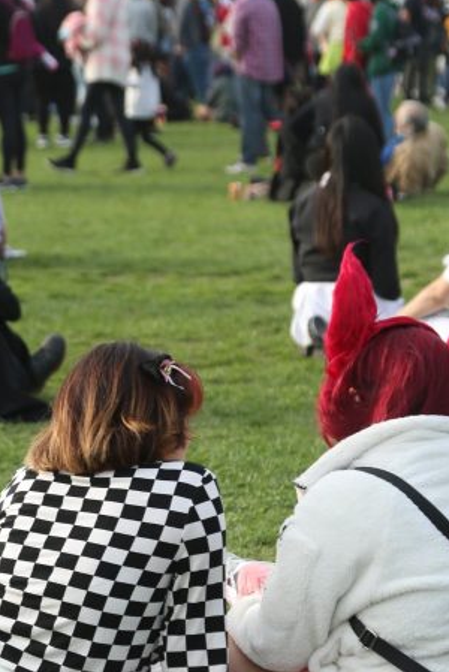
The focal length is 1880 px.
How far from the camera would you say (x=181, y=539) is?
158 inches

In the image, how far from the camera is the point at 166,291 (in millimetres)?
11372

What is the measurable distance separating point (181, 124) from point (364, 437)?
20575mm

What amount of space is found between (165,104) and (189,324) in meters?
14.7

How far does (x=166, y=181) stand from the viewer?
17.2m

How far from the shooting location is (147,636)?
4.09 m

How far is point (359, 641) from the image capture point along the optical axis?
13.3 feet

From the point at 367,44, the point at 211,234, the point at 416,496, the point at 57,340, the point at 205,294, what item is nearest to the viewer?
the point at 416,496

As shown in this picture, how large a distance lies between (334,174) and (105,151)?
37.9 feet

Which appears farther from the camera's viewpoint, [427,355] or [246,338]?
[246,338]

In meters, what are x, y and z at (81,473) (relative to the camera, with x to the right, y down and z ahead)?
(-0.31, 0.30, 4.06)

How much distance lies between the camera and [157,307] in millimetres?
10834

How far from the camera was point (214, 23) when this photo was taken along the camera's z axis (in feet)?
88.0

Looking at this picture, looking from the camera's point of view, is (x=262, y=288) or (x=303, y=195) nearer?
(x=303, y=195)

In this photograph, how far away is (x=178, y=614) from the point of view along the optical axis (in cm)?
406

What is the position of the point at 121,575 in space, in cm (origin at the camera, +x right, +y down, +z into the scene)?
(-22, 51, 399)

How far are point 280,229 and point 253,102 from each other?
3.55m

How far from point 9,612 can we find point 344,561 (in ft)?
2.39

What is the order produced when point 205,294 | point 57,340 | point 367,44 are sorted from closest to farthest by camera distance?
point 57,340 → point 205,294 → point 367,44

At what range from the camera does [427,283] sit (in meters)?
11.4

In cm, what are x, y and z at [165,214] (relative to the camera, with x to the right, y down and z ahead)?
(-47, -96, 1488)

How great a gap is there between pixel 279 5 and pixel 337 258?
826 centimetres

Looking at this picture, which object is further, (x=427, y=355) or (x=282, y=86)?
(x=282, y=86)
